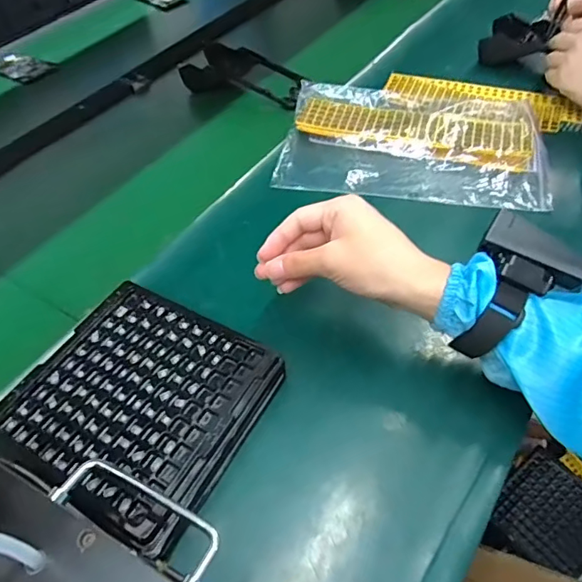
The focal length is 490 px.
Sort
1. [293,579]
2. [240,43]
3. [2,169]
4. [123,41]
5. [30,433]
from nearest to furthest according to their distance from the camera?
[293,579] → [30,433] → [2,169] → [240,43] → [123,41]

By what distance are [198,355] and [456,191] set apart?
0.34 m

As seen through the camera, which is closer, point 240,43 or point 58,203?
point 58,203

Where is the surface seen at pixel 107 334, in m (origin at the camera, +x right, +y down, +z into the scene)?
(-0.149, 0.036, 0.396)

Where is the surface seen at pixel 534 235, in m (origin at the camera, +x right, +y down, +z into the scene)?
(0.163, -0.037, 0.334)

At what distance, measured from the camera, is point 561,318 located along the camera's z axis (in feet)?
1.04

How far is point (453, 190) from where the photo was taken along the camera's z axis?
54.3 cm

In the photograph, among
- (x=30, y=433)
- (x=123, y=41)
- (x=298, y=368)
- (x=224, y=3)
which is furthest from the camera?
(x=224, y=3)

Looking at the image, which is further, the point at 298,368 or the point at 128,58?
the point at 128,58

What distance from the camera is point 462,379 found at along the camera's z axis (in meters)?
0.39

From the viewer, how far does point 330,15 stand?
3.335ft

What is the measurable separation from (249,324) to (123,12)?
3.043ft

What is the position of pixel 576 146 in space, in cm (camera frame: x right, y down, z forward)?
(33.6, -17.0, 59.5)

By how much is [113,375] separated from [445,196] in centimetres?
38.3

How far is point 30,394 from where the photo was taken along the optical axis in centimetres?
36.2

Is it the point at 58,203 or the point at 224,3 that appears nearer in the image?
the point at 58,203

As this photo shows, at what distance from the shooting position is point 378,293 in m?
0.34

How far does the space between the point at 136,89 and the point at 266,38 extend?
39.4cm

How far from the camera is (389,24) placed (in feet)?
3.20

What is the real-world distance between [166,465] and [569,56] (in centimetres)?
60.7

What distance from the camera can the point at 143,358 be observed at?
38.0 cm

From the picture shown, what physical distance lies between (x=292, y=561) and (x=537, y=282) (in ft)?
0.79

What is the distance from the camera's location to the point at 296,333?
0.43 m
